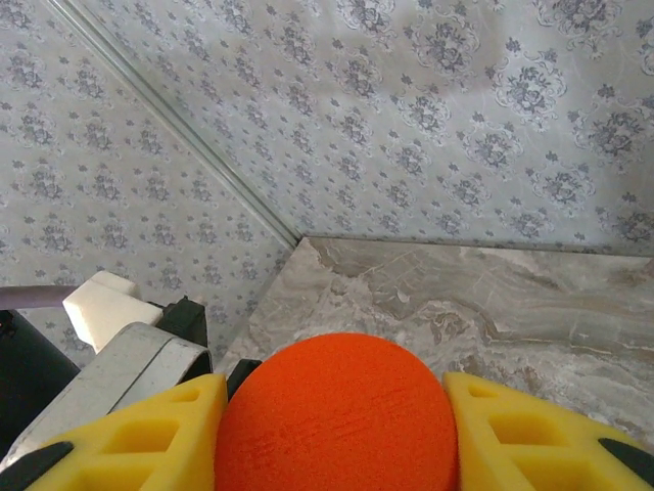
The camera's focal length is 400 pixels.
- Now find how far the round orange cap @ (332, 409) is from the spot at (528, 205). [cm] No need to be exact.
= 48
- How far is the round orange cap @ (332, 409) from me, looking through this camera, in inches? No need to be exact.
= 3
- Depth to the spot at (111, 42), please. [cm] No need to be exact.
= 67
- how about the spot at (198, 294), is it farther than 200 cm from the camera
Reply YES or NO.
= NO
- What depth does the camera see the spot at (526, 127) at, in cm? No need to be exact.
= 40
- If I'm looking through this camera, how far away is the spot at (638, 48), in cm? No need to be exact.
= 30
